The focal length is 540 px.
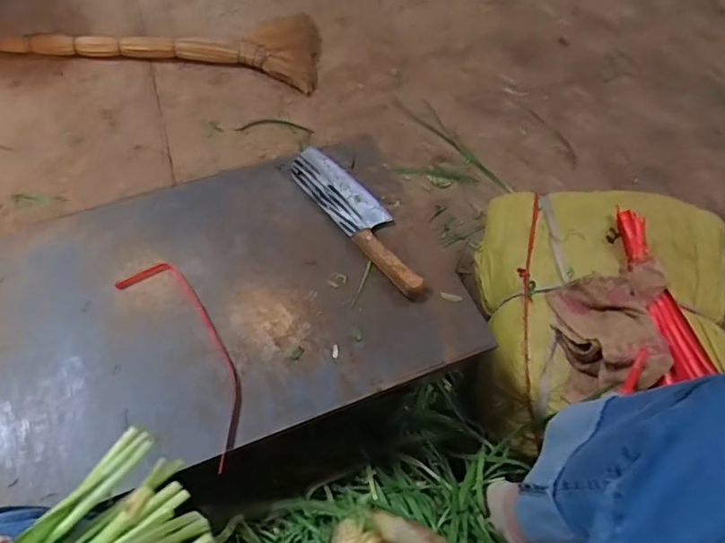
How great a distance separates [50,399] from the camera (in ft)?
1.861

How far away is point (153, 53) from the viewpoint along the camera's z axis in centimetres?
114.1

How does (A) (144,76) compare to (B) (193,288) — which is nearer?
(B) (193,288)

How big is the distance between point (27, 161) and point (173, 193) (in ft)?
1.749

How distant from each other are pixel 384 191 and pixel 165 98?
0.649 metres

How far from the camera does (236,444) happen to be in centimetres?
56.4

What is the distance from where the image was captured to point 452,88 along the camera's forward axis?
1.241 metres

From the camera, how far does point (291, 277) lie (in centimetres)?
67.9

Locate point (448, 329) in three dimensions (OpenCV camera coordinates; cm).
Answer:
(10.4, 7.1, 66.8)

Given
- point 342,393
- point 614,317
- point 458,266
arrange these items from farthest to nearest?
point 458,266 → point 614,317 → point 342,393

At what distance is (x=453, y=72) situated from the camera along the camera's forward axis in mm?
1244

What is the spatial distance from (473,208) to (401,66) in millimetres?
373

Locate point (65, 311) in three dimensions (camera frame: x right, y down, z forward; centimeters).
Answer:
(-34.9, 4.7, 61.0)

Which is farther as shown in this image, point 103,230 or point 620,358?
point 620,358

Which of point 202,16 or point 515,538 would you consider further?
point 202,16

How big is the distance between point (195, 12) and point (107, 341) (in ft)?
3.038

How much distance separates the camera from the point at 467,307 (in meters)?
0.679

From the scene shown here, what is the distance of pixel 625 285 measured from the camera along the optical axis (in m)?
0.817

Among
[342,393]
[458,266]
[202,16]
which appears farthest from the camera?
[202,16]

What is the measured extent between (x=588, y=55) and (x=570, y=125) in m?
0.154

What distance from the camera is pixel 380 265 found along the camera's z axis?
0.672 m

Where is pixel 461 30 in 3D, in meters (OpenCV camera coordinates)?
(0.224, -0.550, 1.247)

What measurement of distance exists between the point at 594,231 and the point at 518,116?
441mm
